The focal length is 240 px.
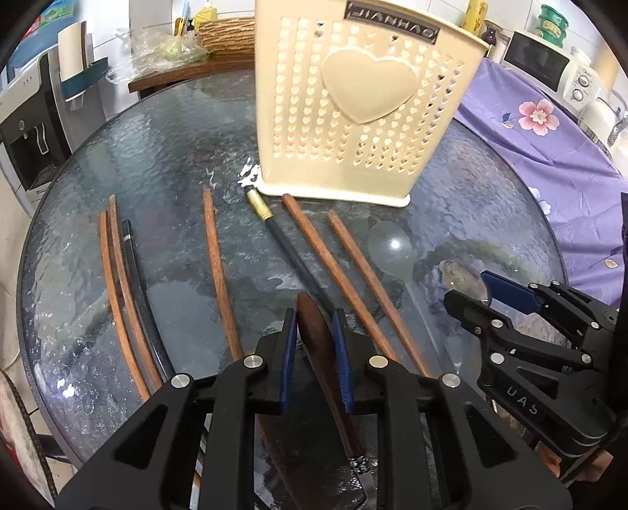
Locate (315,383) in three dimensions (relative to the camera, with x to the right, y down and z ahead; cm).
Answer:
(0.1, 6.9, 11.4)

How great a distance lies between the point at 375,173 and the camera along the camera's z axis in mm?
173

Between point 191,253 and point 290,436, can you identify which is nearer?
point 290,436

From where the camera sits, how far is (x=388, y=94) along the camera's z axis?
11.6cm

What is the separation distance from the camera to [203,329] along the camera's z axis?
122 millimetres

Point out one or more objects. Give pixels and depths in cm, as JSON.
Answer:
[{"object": "dark wooden-handled utensil", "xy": [314, 334], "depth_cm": 10.7}, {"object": "cream holder", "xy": [361, 105], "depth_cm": 12.4}]

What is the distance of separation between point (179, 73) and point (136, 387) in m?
0.766

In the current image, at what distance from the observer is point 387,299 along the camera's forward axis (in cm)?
14.1

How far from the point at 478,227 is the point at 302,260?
0.187m

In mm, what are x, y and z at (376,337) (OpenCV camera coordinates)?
(35, 47, 127)

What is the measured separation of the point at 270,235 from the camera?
0.165 m

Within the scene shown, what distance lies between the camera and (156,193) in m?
0.175

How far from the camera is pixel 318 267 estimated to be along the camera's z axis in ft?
0.510

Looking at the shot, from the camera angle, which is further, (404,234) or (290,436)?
(404,234)

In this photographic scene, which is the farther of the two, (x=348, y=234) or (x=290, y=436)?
(x=348, y=234)

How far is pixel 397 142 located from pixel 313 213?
0.083m

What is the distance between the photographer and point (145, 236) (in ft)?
0.491

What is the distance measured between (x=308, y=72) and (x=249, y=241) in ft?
0.375
